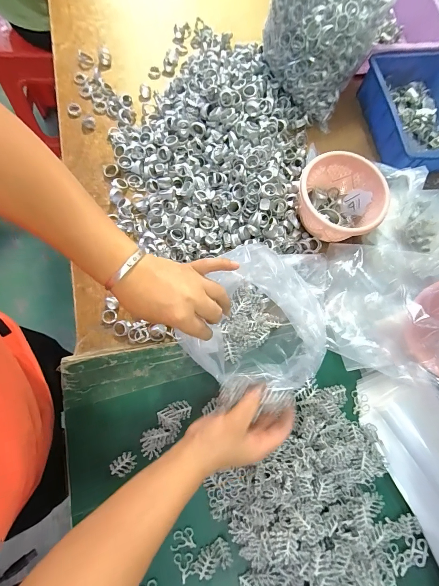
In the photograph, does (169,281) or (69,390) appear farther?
(69,390)

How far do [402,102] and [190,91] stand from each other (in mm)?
449

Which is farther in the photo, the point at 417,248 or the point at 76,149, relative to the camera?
the point at 76,149

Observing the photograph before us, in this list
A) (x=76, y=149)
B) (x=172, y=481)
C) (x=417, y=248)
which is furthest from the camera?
(x=76, y=149)

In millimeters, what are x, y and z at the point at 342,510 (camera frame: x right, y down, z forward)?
(176, 311, 385)

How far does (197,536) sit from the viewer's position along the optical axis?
379 mm

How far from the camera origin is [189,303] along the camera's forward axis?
11.64 inches

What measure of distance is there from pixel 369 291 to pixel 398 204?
177 mm

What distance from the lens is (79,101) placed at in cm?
60.0

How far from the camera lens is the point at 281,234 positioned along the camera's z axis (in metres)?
0.51

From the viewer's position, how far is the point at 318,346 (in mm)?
349

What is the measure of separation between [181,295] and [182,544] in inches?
13.76

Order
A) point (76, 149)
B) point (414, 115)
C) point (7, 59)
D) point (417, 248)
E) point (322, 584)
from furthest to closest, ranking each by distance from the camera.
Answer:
point (7, 59), point (414, 115), point (76, 149), point (417, 248), point (322, 584)

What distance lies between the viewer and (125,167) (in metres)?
0.55

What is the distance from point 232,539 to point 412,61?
0.91 meters

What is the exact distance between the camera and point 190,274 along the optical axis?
312mm

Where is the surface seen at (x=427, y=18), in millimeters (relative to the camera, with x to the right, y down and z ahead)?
(447, -581, 647)

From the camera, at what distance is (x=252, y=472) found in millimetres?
379

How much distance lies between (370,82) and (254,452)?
0.72 meters

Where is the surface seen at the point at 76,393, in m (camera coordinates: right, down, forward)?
(-0.209, 0.148, 0.423)

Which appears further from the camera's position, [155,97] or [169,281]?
[155,97]

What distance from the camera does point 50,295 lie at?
129.3 cm

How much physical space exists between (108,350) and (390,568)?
1.701 ft
